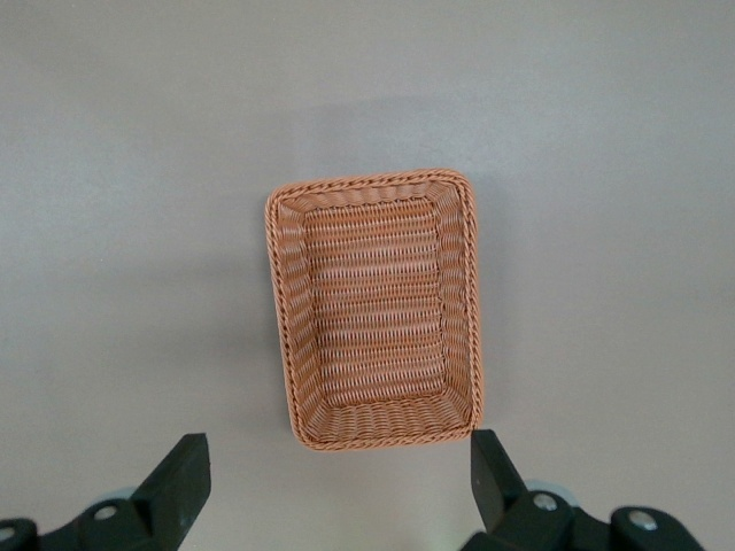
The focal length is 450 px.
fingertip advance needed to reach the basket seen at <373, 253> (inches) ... 16.9
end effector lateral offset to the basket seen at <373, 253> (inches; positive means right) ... 0.8
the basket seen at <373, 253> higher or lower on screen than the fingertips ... higher
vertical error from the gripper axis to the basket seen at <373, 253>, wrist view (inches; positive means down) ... -1.7
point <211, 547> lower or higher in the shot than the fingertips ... lower
